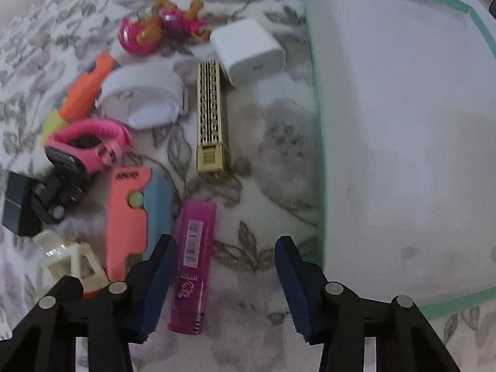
Suppose a calibration error shifted a marker from the white charger to the pink watch. In which direction is the shift, right or left?
left
Tapping the pink watch on its left side as the camera sees it: will that move the pink watch away from the magenta lighter?
no
Rejecting the object shown higher in the frame, which of the gold bar or the white charger would be chosen?
the gold bar
